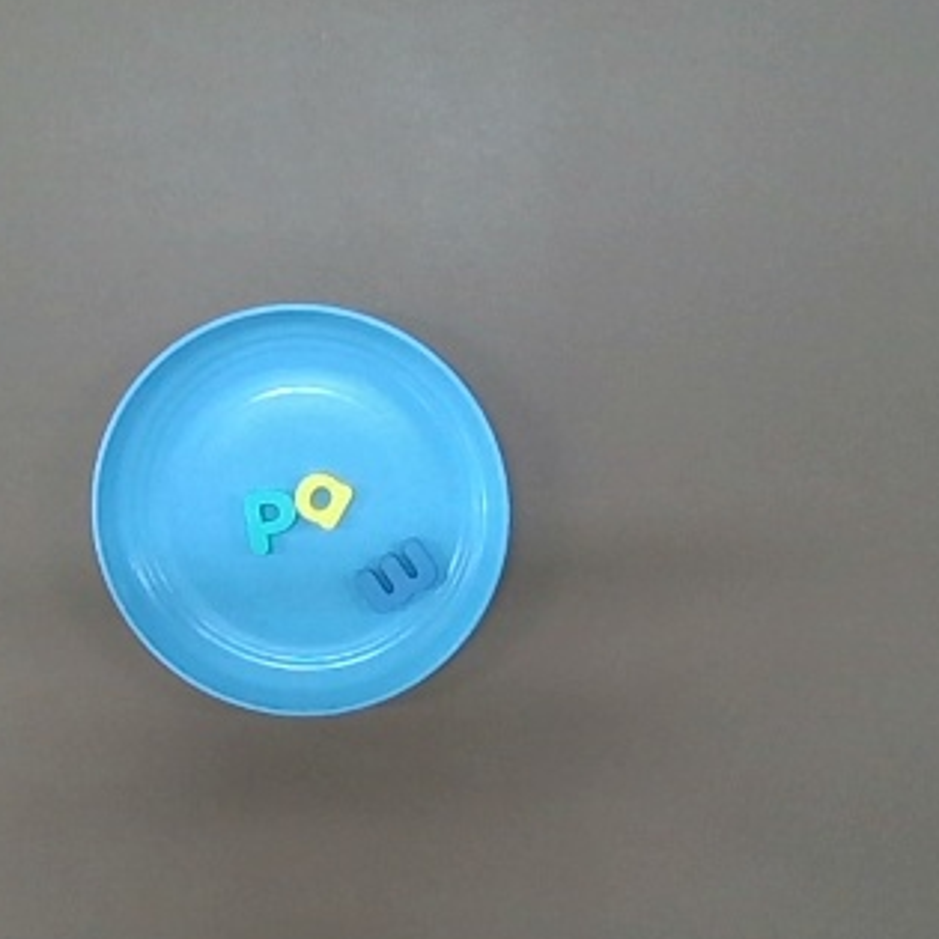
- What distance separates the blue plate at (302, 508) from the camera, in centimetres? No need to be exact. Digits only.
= 56
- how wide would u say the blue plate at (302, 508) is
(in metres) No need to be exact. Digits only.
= 0.20
